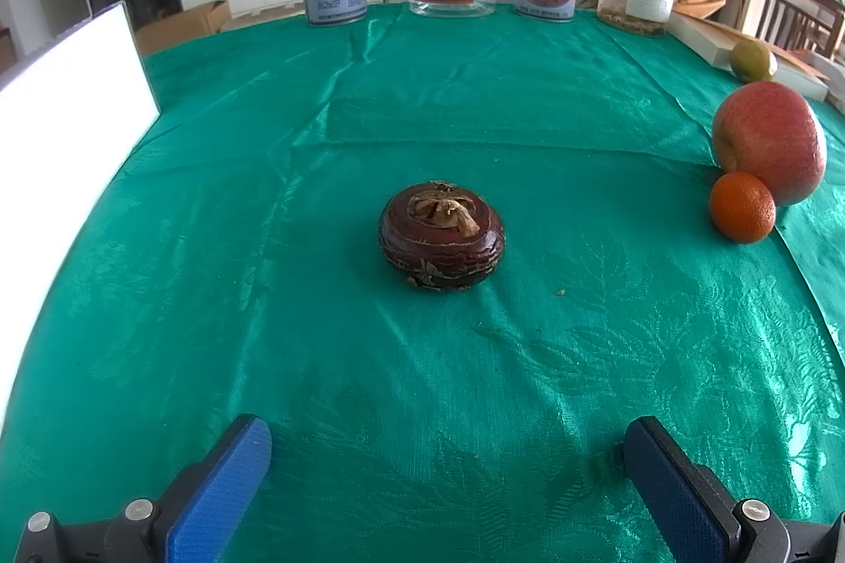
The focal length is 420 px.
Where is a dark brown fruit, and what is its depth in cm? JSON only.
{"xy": [442, 234], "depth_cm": 13.2}
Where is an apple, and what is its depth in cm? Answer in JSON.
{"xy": [769, 142], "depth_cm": 14.1}
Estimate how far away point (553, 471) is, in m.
0.107
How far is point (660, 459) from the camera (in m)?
0.087
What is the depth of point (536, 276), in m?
0.148
